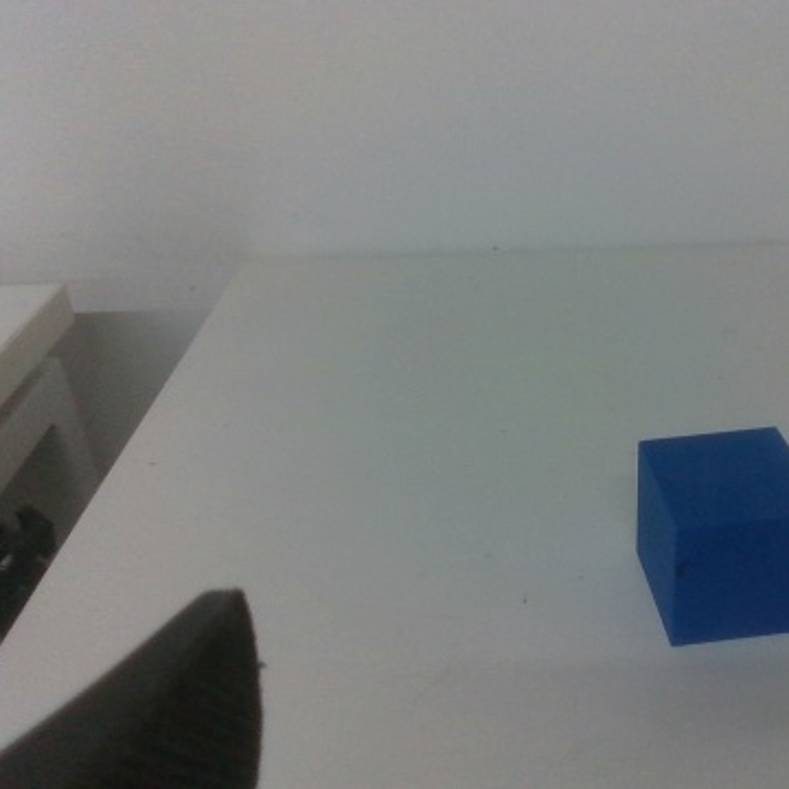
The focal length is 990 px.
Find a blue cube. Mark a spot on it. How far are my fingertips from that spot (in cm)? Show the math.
Where the fingertips would meet: pixel (554, 636), depth ≈ 11.9 cm
Blue cube: pixel (735, 511), depth ≈ 31.0 cm
Ahead = object depth - fingertip depth = 31.0 - 11.9 = 19.1 cm
Right of the fingertips ≈ 6.2 cm
Down from the fingertips ≈ 0.7 cm
Straight-line distance = √(ahead² + right² + down²) = √(19.1² + 6.2² + 0.7²) = 20.1 cm
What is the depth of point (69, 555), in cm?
39.6
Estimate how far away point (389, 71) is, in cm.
59.0
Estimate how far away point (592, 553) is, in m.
0.379
